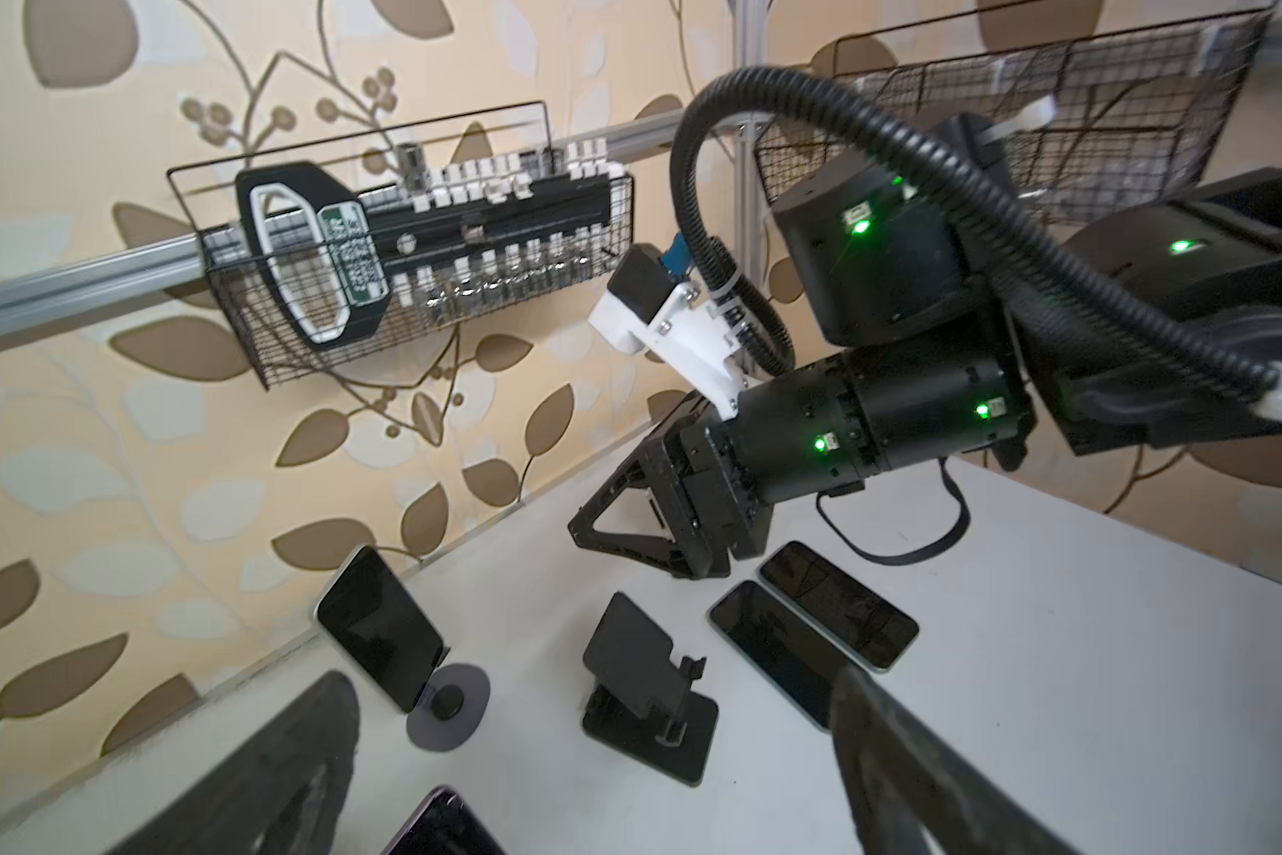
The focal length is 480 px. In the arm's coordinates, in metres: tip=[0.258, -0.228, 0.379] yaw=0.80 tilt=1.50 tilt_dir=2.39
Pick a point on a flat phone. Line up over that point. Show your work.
Flat phone: pixel (781, 657)
Where the gripper would land: below the picture
Offset right in the picture ≈ 0.134 m
Offset up in the picture ≈ 0.238 m
Picture right, in the arm's axes = (cos(yaw), sin(yaw)) = (cos(0.80), sin(0.80)) = (0.697, 0.717)
Picture up, in the arm's axes = (-sin(yaw), cos(yaw)) = (-0.717, 0.697)
Move = offset right × picture right + offset up × picture up = 0.134 × (0.697, 0.717) + 0.238 × (-0.717, 0.697) = (-0.077, 0.262) m
Target = tip + move = (0.258, -0.228) + (-0.077, 0.262) = (0.181, 0.034) m
Length of the move = √((-0.077)² + 0.262²) = 0.273 m
Lined up to begin with (within 0.02 m)? 0.273 ≥ 0.02, so no
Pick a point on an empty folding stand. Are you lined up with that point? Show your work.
Empty folding stand: pixel (642, 671)
Where the gripper would land: below the picture
Offset right in the picture ≈ 0.000 m
Offset up in the picture ≈ 0.185 m
Picture right, in the arm's axes = (cos(yaw), sin(yaw)) = (cos(0.80), sin(0.80)) = (0.697, 0.717)
Picture up, in the arm's axes = (-sin(yaw), cos(yaw)) = (-0.717, 0.697)
Move = offset right × picture right + offset up × picture up = 0.000 × (0.697, 0.717) + 0.185 × (-0.717, 0.697) = (-0.133, 0.129) m
Target = tip + move = (0.258, -0.228) + (-0.133, 0.129) = (0.125, -0.099) m
Length of the move = √((-0.133)² + 0.129²) = 0.185 m
Lined up (within 0.02 m)? 0.185 ≥ 0.02, so no
